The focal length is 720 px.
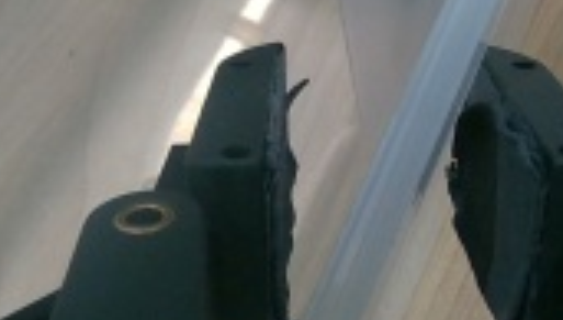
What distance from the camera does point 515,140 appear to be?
3.38 inches

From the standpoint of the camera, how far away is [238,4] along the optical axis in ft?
0.683

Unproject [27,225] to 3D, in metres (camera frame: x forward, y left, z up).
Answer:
(0.191, 0.065, -0.017)

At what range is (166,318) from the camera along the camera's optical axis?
0.066 metres

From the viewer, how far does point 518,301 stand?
0.086m

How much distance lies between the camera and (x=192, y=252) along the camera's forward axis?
0.074m

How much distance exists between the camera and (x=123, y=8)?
0.214 metres

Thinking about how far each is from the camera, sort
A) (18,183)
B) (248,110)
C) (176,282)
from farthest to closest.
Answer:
(18,183)
(248,110)
(176,282)

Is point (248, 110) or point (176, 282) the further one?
point (248, 110)

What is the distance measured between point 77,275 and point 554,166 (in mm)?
51

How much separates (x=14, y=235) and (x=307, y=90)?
0.085 m

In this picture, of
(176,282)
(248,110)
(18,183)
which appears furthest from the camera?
(18,183)

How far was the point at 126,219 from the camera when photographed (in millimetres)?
80

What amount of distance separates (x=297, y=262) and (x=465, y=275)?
40 mm

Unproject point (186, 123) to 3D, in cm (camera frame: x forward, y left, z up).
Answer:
(19.5, 2.5, 1.0)

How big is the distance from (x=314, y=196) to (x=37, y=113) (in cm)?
8.2

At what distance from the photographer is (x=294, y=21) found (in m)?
0.203

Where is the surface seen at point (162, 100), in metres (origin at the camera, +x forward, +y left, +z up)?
(0.199, 0.032, 0.017)

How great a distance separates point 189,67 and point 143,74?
0.043 feet

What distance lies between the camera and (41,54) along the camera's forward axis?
21.2cm

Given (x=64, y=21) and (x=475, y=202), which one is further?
(x=64, y=21)

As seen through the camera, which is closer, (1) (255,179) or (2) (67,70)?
(1) (255,179)
